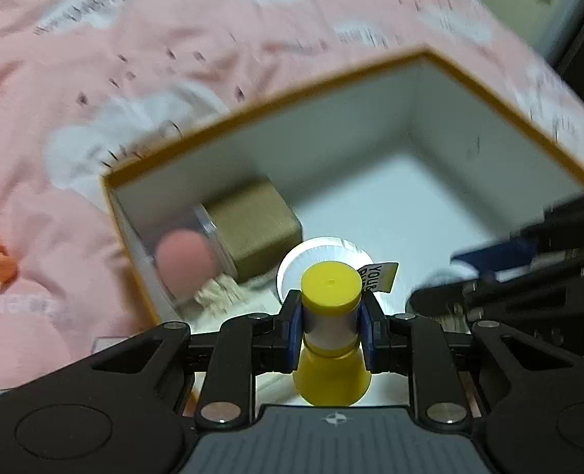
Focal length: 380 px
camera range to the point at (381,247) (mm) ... 323
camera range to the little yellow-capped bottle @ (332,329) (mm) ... 126
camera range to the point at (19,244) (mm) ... 262
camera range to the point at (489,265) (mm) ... 194
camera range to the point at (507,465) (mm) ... 44
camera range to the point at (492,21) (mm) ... 873
